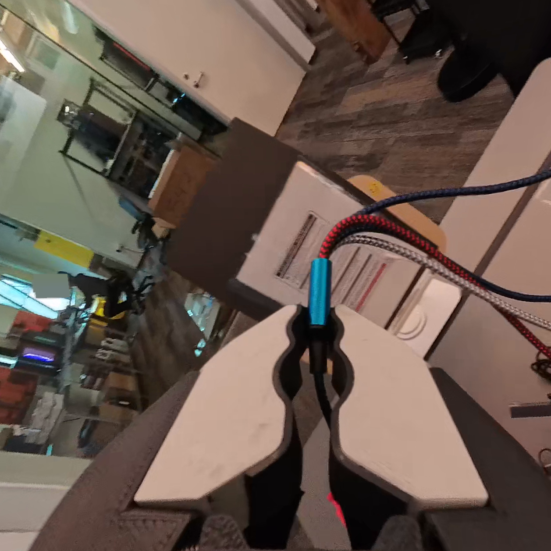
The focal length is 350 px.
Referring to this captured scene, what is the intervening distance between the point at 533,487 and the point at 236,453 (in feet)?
0.188

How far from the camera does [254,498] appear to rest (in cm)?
6.3

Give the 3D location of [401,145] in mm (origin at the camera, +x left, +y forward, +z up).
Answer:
(-823, 2316, 796)

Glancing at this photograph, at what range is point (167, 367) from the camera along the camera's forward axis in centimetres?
413.1

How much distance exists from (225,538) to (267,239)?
1.861ft

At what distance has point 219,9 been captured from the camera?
3.844m

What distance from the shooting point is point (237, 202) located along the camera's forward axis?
0.641 meters

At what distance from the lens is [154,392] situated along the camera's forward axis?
4.102 m

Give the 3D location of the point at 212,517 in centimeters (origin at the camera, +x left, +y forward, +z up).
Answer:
(1.1, 5.7, -4.2)

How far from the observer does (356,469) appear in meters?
0.062

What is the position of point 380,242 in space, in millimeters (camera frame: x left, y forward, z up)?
(-47, 155, 13)

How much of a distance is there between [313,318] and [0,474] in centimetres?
382.0

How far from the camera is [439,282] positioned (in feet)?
2.517

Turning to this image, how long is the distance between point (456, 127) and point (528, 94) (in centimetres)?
130.4

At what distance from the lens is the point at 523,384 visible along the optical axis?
534 mm

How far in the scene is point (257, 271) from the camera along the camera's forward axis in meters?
0.616
